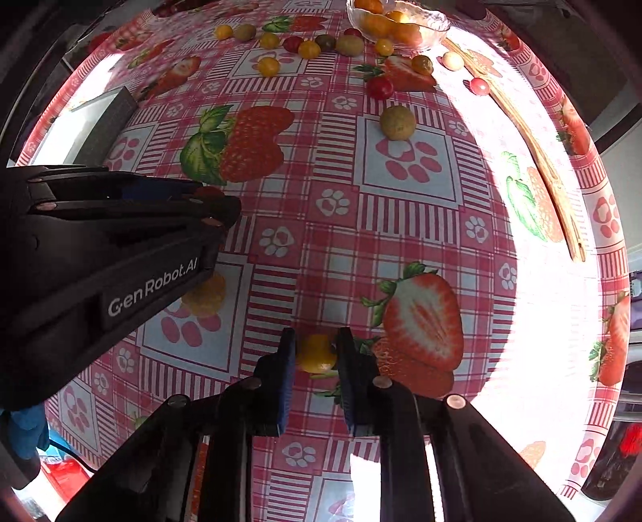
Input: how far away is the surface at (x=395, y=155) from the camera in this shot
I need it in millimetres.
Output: The surface at (x=395, y=155) sits about 147 mm away.
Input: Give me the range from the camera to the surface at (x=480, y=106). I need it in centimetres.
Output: Approximately 16.0 cm.
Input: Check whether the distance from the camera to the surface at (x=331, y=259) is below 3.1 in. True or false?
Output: false
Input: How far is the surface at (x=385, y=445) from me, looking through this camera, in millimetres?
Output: The surface at (x=385, y=445) sits about 53 mm away.
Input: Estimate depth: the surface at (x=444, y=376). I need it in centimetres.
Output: Looks like 12.0 cm.
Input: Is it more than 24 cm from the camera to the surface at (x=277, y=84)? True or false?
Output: false
